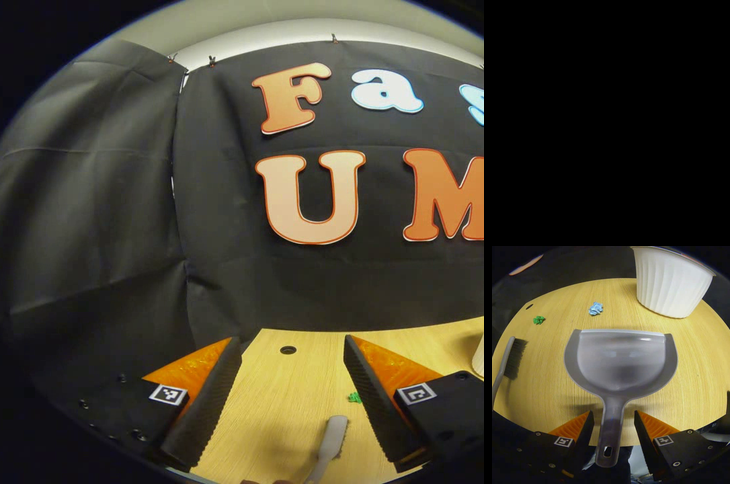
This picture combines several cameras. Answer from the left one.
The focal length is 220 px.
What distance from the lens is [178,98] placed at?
0.746 m

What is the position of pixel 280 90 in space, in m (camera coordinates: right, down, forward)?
(0.101, -0.673, 0.635)

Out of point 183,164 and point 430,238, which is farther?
point 183,164

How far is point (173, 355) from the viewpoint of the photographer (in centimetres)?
62.3

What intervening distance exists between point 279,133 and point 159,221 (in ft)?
1.709

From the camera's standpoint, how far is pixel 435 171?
0.432 metres

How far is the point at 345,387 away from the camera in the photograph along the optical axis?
15.48 inches

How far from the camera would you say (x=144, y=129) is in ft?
2.000

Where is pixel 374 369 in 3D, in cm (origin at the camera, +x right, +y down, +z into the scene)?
(6.7, 8.1, 8.1)

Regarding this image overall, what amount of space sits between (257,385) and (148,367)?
0.360 meters

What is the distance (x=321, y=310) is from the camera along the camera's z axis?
2.104 ft

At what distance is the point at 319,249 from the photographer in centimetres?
62.8

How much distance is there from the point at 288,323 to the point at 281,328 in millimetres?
47

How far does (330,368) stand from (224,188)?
2.481 feet

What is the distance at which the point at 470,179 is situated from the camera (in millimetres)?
368

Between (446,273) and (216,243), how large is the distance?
79.6 cm

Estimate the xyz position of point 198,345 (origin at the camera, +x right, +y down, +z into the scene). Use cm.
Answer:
(-18.2, 42.7, 70.9)

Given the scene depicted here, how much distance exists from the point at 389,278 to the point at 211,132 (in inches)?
34.88

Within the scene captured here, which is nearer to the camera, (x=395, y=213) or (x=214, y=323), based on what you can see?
(x=395, y=213)

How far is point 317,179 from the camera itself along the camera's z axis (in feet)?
2.014
